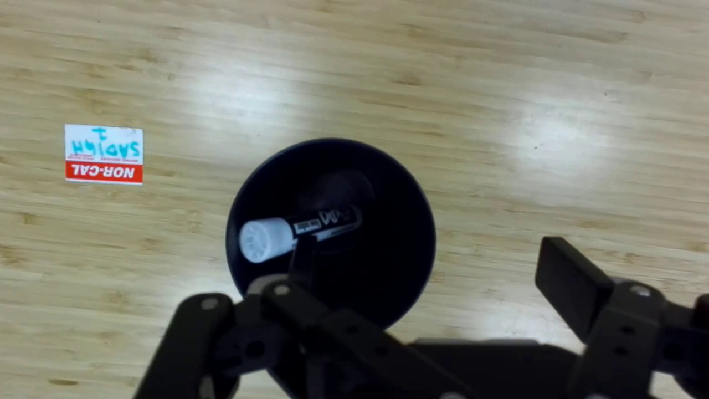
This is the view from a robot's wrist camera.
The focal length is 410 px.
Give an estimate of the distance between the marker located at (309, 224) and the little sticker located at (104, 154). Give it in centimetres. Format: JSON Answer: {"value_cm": 16.8}
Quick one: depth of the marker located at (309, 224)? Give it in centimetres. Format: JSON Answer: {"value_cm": 20.1}
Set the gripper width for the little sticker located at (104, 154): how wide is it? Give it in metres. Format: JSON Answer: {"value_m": 0.051}
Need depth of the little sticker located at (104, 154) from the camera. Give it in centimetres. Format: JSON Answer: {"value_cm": 27.3}
